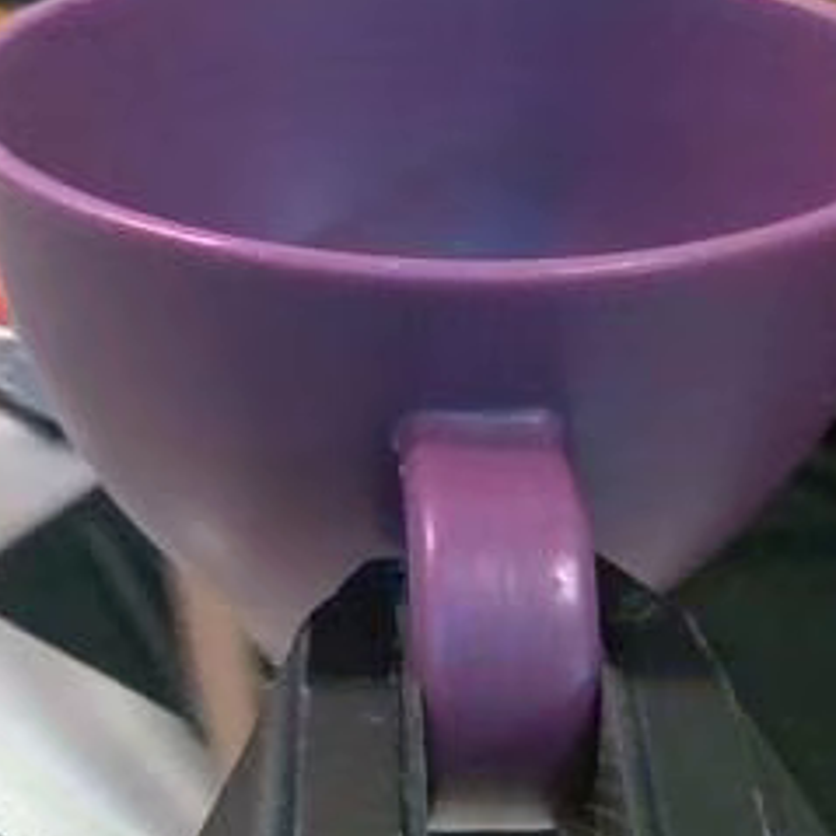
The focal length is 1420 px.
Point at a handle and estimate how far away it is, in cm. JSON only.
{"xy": [505, 645], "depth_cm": 8.7}
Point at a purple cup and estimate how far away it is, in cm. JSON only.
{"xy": [281, 288], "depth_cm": 10.0}
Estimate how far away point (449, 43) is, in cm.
18.2
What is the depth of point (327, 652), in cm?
8.9
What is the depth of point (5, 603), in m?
1.154
